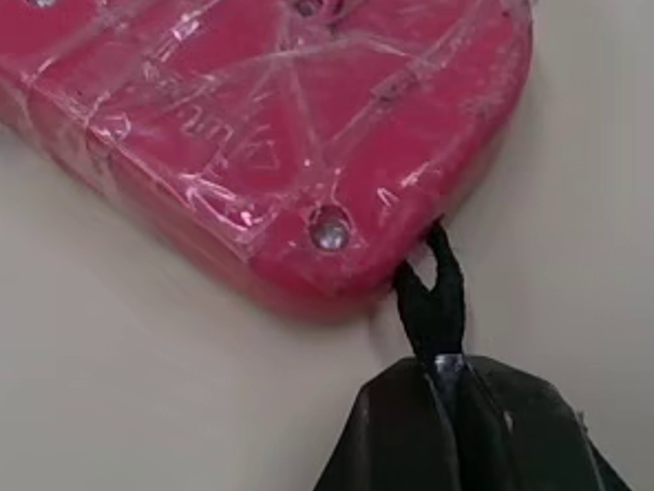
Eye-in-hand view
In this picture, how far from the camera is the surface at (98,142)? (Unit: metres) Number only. 0.094
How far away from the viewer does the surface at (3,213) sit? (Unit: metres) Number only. 0.110
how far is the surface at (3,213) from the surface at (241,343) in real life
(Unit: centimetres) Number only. 3.5
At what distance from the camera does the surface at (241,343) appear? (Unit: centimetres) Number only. 10.2
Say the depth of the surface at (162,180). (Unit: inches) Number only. 3.6
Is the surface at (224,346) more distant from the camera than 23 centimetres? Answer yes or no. No.
